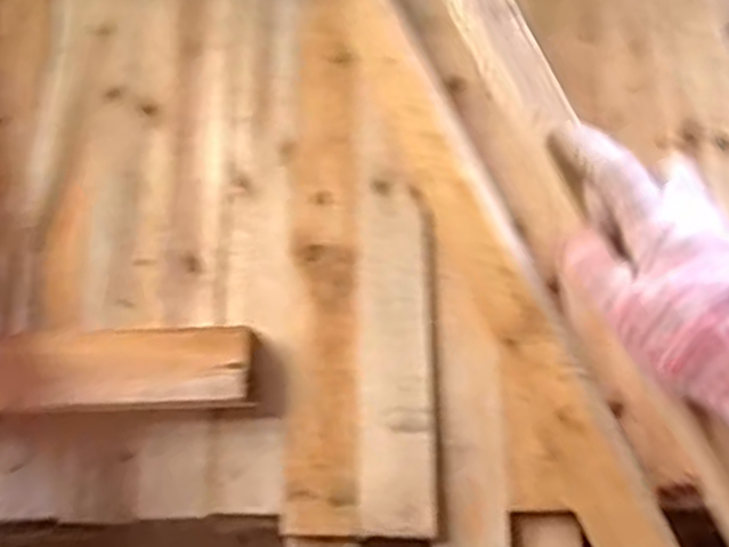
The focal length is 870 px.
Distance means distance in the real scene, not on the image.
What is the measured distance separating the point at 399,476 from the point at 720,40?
358 mm

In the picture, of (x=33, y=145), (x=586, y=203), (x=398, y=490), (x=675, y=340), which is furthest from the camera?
(x=33, y=145)

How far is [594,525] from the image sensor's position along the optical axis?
0.47 meters

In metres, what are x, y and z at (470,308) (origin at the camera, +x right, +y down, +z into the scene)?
(0.064, 0.021, 0.521)

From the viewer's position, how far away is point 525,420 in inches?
19.72

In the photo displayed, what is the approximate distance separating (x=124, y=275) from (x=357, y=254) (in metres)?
0.14

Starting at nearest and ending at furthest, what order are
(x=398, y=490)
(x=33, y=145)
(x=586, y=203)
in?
1. (x=586, y=203)
2. (x=398, y=490)
3. (x=33, y=145)

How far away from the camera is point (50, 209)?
543mm

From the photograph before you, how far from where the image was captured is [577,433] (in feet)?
1.54

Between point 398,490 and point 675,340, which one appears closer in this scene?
point 675,340

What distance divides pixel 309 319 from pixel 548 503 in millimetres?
173

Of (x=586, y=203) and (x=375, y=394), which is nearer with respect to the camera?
(x=586, y=203)

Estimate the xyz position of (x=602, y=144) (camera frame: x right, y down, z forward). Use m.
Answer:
(0.118, -0.064, 0.429)

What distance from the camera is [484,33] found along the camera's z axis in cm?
45.7

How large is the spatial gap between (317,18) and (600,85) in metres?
0.20

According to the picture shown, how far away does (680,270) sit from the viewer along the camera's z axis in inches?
15.35

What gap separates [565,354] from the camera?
1.569ft

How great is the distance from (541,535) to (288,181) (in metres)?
0.26

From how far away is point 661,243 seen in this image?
398 millimetres

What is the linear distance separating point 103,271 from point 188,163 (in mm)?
87

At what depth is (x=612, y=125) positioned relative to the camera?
56.6 cm

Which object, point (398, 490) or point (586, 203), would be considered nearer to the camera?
point (586, 203)

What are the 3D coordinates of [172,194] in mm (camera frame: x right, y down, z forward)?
(-122, -50, 549)
